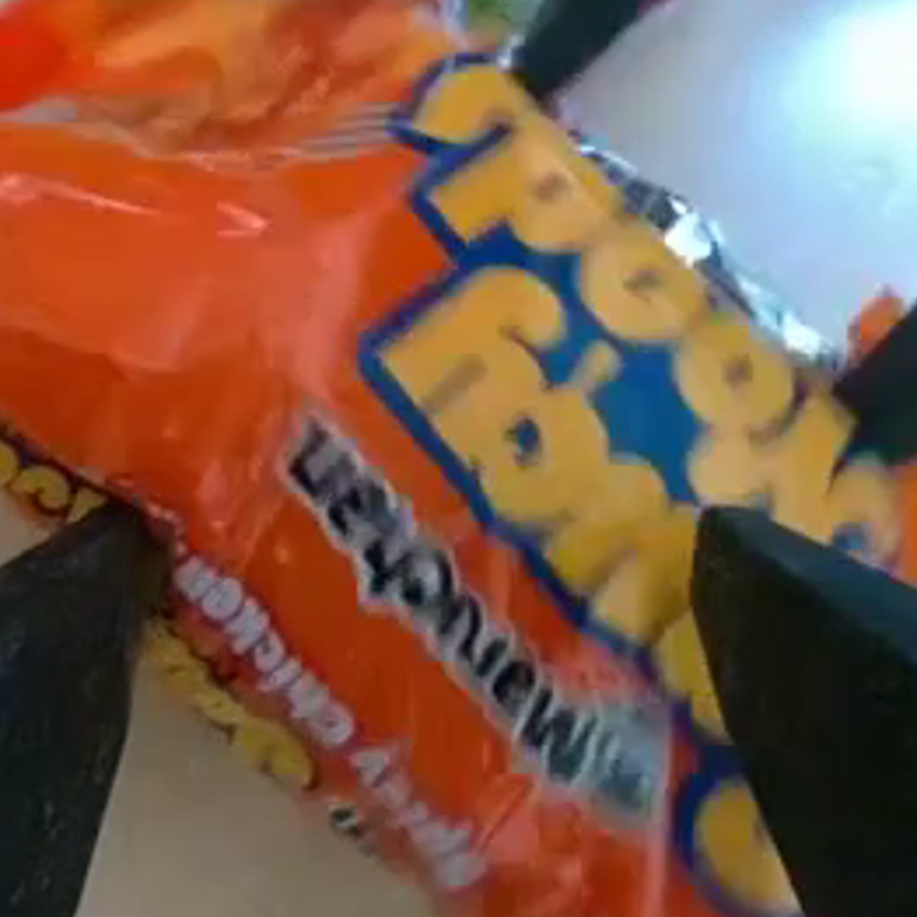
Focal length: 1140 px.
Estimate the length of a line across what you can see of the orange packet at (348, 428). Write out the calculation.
True size ≈ 6.9 cm
Endpoints: (175, 634), (586, 148)
Size in the image = √((586 − 175)² + (634 − 148)²) = 636 px
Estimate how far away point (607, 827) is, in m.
0.111
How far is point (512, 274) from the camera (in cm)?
11.9
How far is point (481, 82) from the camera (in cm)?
12.9
